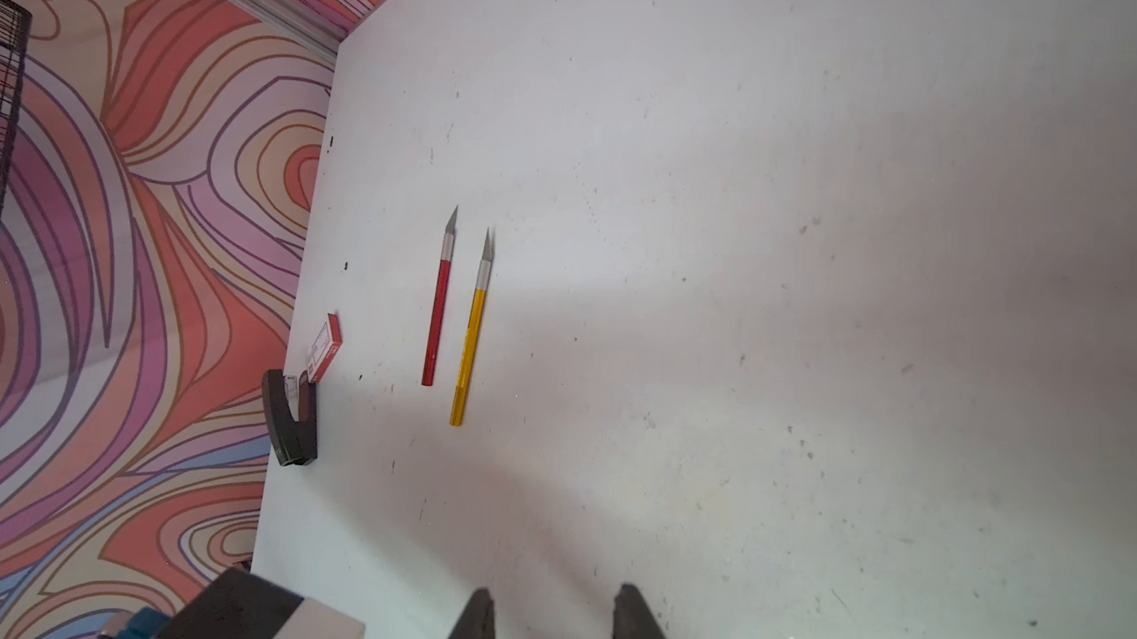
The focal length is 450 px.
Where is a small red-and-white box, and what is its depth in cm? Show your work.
Location: (324, 347)
Opposite edges: (308, 379), (338, 321)
Apparent span = sqrt((338 - 308)**2 + (379 - 321)**2) = 65 px
Actual span ~ 7.5 cm
Distance from the camera = focal length * actual span / apparent span = 450 * 7.5 / 65 = 51.9 cm
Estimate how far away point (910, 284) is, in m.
0.164
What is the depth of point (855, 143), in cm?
18.2
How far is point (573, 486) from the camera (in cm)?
25.4
